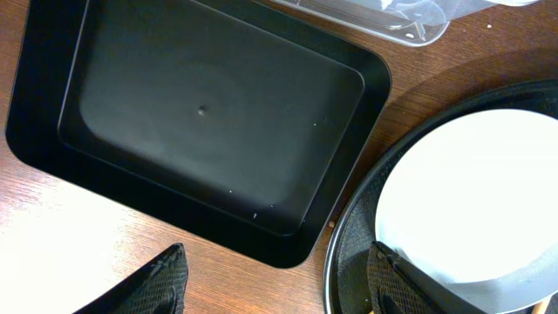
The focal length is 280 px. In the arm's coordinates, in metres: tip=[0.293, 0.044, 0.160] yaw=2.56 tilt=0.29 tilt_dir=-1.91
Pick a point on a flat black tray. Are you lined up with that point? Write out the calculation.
Flat black tray: at (200, 113)
Spot straight below the gripper: (291, 162)
Offset right in the picture ≈ -0.083 m
Offset up in the picture ≈ 0.043 m
Picture right, in the arm's axes = (cos(yaw), sin(yaw)) = (cos(2.56), sin(2.56)) = (-0.836, 0.549)
Picture up, in the arm's axes = (-sin(yaw), cos(yaw)) = (-0.549, -0.836)
Move = offset right × picture right + offset up × picture up = -0.083 × (-0.836, 0.549) + 0.043 × (-0.549, -0.836) = (0.046, -0.082) m
Goal = tip + move = (0.293, 0.044) + (0.046, -0.082) = (0.339, -0.038) m
Length of the move = √(0.046² + (-0.082)²) = 0.094 m
Lined up (within 0.02 m)? 0.094 ≥ 0.02, so no
